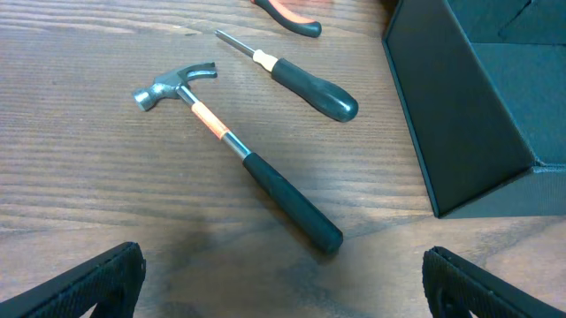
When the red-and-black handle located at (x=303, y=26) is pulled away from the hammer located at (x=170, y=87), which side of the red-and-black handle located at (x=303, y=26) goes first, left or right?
right
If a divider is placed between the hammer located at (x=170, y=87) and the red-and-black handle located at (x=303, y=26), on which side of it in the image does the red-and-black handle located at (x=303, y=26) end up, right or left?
right
